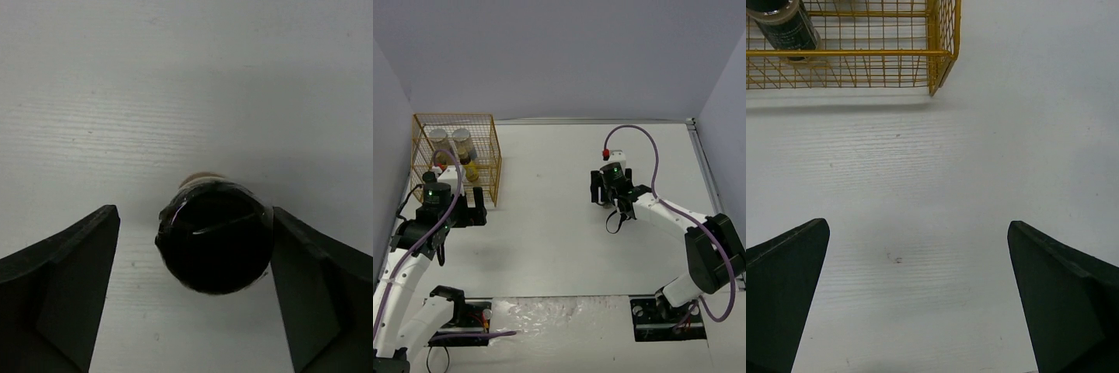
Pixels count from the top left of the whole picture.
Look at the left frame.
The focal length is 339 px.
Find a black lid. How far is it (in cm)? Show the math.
Location: (214, 238)
Edges: (170, 202), (262, 272)
Apparent size = √((262 - 170)² + (272 - 202)²) = 116 px
Actual size ≈ 4.0 cm
Depth = focal length · actual size / apparent size = 339 · 4.0 / 116 = 11.7 cm
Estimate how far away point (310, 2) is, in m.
0.218
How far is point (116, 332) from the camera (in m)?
0.220
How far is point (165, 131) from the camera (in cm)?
21.9
